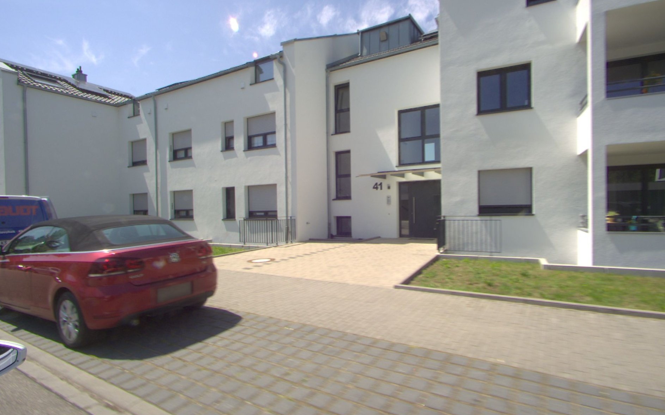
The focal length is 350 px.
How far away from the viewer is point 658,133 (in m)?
7.35

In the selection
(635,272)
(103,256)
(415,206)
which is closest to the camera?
(103,256)

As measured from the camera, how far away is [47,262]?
13.6ft

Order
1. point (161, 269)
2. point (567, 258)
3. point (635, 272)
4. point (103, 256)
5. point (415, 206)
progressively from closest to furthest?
point (103, 256)
point (161, 269)
point (635, 272)
point (567, 258)
point (415, 206)

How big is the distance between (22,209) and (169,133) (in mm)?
10825

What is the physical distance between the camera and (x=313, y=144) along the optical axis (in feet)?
48.0

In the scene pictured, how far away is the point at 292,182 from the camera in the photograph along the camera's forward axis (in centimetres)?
1376

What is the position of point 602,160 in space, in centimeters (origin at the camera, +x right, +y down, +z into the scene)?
(605, -102, 776)

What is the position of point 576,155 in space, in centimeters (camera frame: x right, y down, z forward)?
(650, -133, 921)

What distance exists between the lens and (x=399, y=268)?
7.85 meters

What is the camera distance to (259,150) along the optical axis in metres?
14.6

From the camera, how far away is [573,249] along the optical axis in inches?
364

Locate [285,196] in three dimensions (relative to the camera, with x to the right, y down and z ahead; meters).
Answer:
(-1.87, -0.43, 13.89)

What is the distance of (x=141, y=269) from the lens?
12.7ft

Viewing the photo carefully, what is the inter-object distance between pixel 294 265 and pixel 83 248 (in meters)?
5.03

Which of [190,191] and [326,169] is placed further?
[190,191]

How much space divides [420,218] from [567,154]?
5.62 meters

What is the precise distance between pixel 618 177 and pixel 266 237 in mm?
12047

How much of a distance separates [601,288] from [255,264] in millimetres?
7177

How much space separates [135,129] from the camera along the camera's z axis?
764 inches

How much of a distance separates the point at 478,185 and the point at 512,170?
3.30ft

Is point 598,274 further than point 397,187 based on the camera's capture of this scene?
No

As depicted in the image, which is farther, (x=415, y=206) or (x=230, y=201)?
(x=230, y=201)
